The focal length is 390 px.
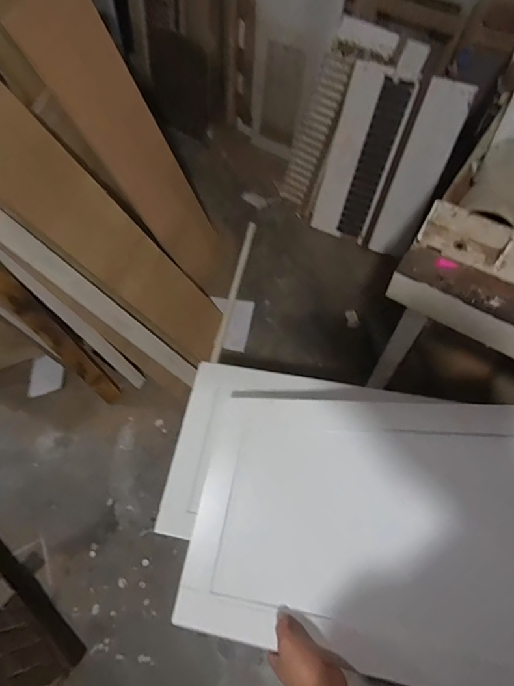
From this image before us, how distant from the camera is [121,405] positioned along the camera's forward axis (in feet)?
4.915

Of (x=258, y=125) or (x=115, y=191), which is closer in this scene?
(x=115, y=191)

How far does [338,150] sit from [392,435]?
137.7 centimetres

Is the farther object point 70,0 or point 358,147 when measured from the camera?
point 358,147

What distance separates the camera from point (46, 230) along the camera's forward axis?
102.2 centimetres

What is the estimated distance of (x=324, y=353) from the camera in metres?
1.594

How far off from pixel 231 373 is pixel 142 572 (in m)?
0.772

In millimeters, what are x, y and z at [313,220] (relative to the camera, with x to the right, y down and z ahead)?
(258, -563, 1809)

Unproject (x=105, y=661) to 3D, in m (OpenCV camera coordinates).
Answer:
(-0.442, 0.926, 1.146)

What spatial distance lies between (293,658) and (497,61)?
5.521 ft

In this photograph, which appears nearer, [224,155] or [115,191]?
[115,191]

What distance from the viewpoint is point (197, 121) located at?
7.117 feet

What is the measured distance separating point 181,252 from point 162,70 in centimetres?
113.0

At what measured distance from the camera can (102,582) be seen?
1243 mm

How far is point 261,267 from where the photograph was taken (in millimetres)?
1689

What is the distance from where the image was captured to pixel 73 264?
1.088 m

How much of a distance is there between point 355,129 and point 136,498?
1600mm

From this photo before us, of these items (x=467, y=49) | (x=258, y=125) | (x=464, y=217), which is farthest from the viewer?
(x=258, y=125)

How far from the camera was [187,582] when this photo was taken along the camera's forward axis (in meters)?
0.643

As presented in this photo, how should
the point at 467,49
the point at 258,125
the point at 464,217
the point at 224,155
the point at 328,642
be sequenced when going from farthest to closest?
the point at 224,155 > the point at 258,125 > the point at 467,49 > the point at 464,217 > the point at 328,642

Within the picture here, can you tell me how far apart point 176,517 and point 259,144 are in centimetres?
193.9

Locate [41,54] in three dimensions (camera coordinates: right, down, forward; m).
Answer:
(-0.588, -0.787, 1.075)

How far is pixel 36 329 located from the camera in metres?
1.163
